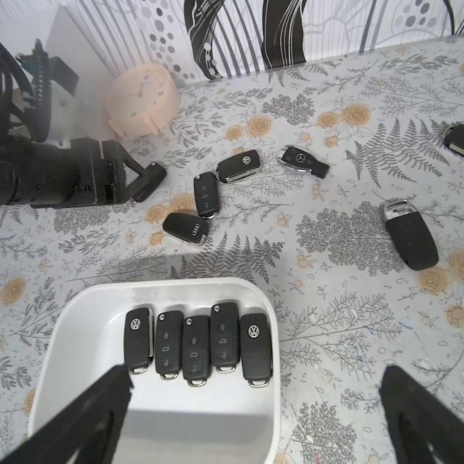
To make the black car key located at <224, 314>'s bounding box enclose the plain black key located at <139, 319> as well, do you extend it on the left or right side?
Left

From the wrist camera's view, on which side of the gripper, left or right, could another object sit while sharing the plain black key located at <139, 319>'s side?
Left

